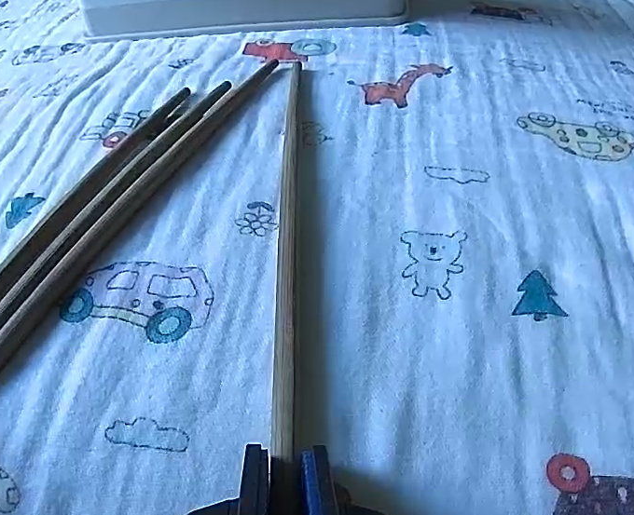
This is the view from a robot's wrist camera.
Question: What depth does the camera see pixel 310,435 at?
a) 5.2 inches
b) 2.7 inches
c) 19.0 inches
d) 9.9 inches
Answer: a)

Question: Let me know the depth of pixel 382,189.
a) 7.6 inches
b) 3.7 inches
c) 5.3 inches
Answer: a)

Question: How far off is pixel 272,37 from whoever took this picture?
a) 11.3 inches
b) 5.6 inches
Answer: a)

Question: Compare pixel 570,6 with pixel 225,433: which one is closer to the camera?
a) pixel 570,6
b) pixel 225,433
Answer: b)

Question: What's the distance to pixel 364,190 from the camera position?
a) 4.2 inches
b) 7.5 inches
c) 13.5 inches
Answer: b)

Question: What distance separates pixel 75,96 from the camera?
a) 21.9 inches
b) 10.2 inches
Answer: b)

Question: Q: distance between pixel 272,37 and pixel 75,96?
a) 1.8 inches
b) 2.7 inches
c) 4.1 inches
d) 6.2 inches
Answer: c)

